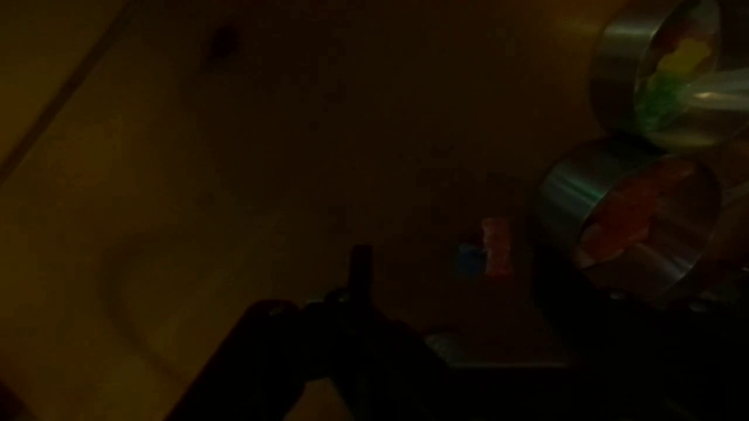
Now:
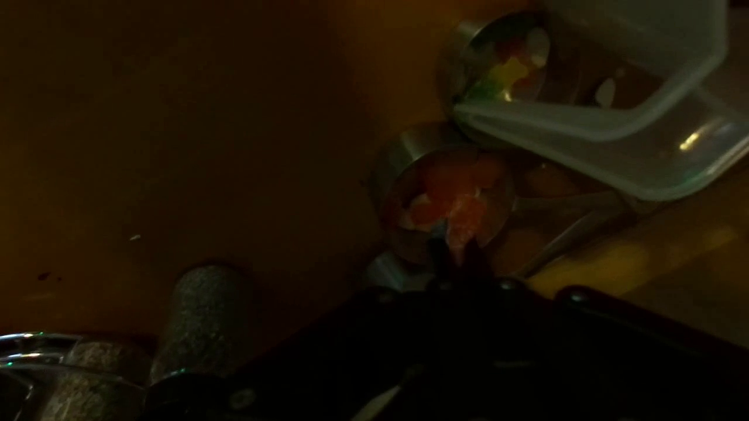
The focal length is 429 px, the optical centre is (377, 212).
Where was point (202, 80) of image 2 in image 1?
[403, 131]
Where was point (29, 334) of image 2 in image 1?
out of view
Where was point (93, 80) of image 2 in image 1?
[294, 166]
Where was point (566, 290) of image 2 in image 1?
on the gripper
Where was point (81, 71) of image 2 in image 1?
[281, 160]
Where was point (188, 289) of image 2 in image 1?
hidden
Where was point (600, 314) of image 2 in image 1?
on the gripper
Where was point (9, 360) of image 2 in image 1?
out of view
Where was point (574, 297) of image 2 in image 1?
on the gripper
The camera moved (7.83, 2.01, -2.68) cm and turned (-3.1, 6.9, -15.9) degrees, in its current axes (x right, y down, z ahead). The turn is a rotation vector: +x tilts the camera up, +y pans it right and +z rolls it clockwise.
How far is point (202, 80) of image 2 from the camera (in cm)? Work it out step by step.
Same point in image 1: (403, 131)
Lens distortion: small
With the camera's turn undone = (403, 131) rotated by (3.1, -6.9, 15.9) degrees = (377, 110)
Shift in x = 377 - 202 = 175 px
Pixels from centre = 377 - 377 = 0 px
Depth = (focal length · move right - pixels from centre · move ahead) / shift = (429 · 7.83 - 0 · (-2.68)) / 175 = (3359.07 - 0) / 175 = 3359.07 / 175 = 19.2 cm
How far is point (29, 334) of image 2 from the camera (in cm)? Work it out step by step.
Same point in image 1: out of view, so can't triangulate
Depth ≈ 24.3 cm
